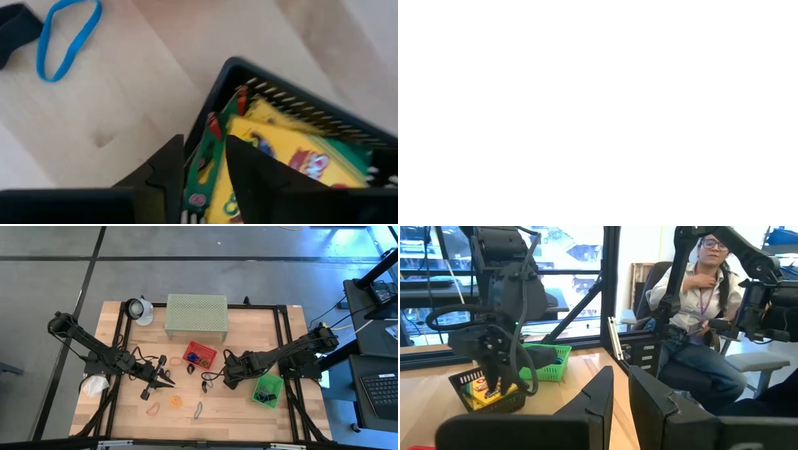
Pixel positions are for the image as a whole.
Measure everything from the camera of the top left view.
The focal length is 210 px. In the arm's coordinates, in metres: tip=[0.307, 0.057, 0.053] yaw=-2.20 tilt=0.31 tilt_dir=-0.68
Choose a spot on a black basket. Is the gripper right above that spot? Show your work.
Black basket: pixel (286, 96)
Where the gripper would land: (204, 135)
Error right in the picture ~ 0.050 m
Error up in the picture ~ 0.024 m
Picture right, in the arm's axes = (cos(yaw), sin(yaw)) = (cos(-2.20), sin(-2.20)) = (-0.589, -0.808)
Picture up, in the arm's axes = (-sin(yaw), cos(yaw)) = (0.808, -0.589)
Move = error right * picture right + error up * picture up = 0.050 * (-0.589, -0.808) + 0.024 * (0.808, -0.589) = (-0.010, -0.055) m
New position = tip + move = (0.307, 0.057) + (-0.010, -0.055) = (0.297, 0.002) m
Distance to move = sqrt((-0.010)**2 + (-0.055)**2) = 0.056 m
Lined up (within 0.02 m)? 0.056 >= 0.02, so no
